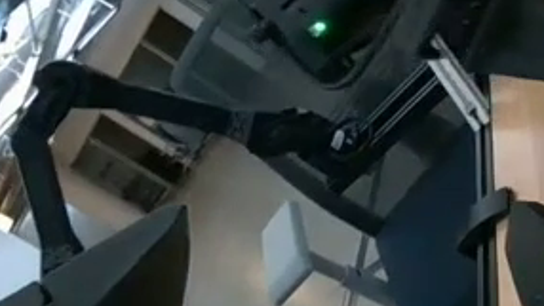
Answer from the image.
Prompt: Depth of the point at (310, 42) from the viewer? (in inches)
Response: 15.5 inches

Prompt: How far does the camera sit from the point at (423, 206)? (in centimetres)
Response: 126.3 centimetres

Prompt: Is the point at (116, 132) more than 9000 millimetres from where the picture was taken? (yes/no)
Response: no

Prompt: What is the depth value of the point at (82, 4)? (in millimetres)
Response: 4837 millimetres

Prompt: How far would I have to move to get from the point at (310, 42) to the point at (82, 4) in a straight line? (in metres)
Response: 4.826 metres

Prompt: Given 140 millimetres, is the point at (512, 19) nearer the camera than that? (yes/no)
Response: no

